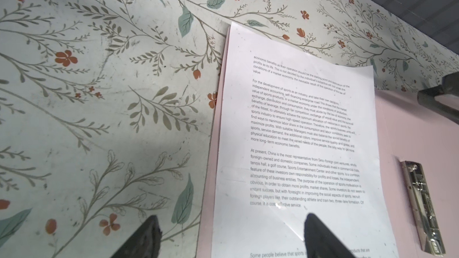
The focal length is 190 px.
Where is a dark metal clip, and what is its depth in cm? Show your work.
Location: (423, 208)
Endpoints: (412, 210), (432, 205)
Apparent span = sqrt((432 - 412)^2 + (210 - 205)^2) = 21 px
Physical span ≈ 2.5 cm
Depth = focal length * physical span / apparent span = 190 * 2.5 / 21 = 22.6 cm
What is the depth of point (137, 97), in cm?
16.8
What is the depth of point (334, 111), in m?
0.247
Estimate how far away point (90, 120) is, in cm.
15.0
